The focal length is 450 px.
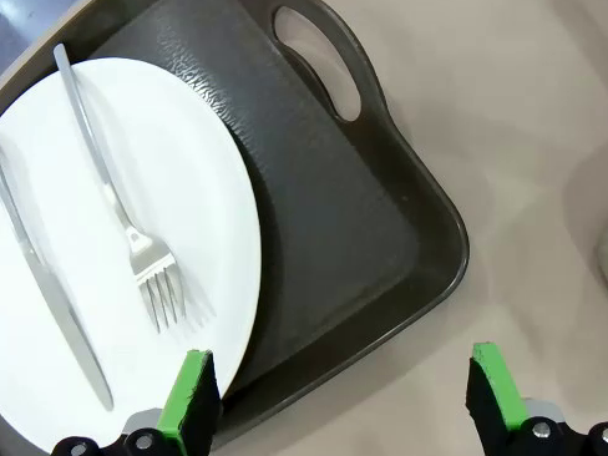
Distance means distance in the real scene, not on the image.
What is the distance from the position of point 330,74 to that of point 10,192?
0.229 m

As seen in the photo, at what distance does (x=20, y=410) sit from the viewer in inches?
9.78

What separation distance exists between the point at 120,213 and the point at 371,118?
0.489 ft

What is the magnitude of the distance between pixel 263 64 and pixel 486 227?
159 millimetres

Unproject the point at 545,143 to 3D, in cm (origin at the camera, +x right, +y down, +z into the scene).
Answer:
(13.6, -4.8, 22.8)

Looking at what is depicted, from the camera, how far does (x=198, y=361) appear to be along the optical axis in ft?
0.423

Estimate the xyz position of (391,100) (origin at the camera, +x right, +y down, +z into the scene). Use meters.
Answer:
(0.049, -0.073, 0.247)

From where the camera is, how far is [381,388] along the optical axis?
22.9 centimetres

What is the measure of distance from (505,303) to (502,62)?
0.140m

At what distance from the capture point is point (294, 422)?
0.773 ft

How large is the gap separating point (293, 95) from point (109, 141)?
11.5 cm

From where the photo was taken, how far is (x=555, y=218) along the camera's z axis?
222 mm

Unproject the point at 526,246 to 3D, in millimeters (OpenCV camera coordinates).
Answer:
(120, 10, 224)

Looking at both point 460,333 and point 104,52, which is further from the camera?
point 104,52

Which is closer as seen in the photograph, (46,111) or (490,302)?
(490,302)

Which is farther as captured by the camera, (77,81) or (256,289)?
(77,81)

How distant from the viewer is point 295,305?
24.1cm

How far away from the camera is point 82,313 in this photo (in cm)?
25.3

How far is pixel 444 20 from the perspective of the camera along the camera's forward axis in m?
0.247

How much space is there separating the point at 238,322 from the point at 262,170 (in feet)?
0.280

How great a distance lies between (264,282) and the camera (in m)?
0.246
